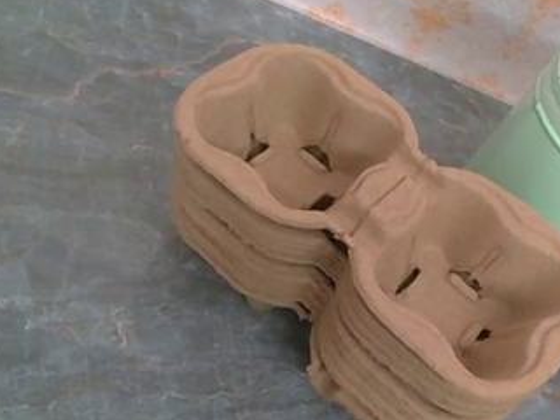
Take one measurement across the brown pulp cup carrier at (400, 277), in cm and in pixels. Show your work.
Real size: about 20.9 cm
Edge pixels: (188, 87), (531, 394)
Size in the image = sqrt((531 - 188)^2 + (394 - 87)^2) = 460 px
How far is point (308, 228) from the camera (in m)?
0.300
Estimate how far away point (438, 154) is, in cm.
52.1
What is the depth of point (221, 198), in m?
0.315
